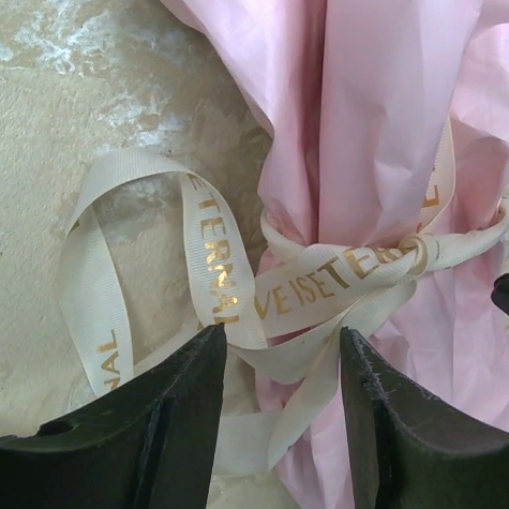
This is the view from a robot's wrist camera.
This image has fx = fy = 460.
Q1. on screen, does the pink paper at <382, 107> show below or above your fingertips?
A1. above

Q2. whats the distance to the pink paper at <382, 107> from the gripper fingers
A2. 7.5 cm

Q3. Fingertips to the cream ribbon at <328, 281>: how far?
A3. 2.4 cm

